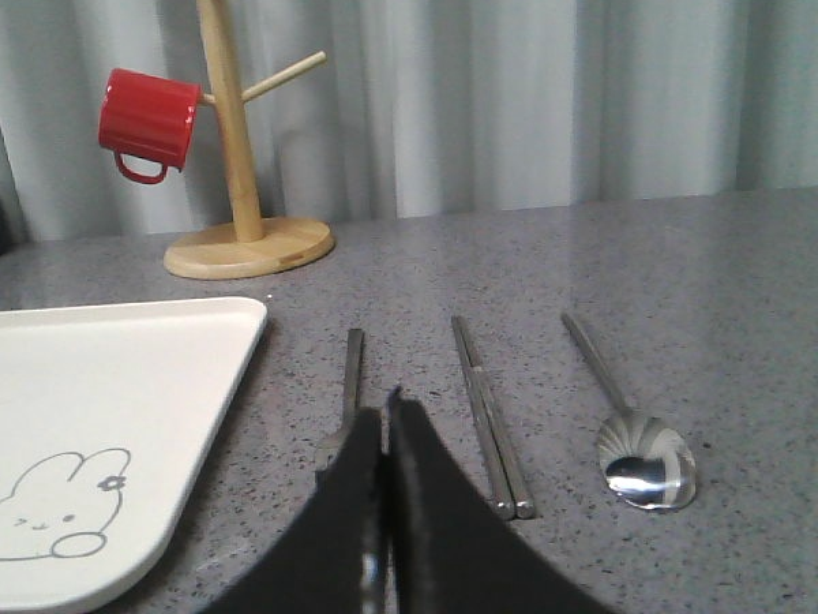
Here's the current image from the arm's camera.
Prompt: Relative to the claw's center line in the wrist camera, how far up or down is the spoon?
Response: 9.7 centimetres down

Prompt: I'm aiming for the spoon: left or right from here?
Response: Right

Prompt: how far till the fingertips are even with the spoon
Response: 13.3 centimetres

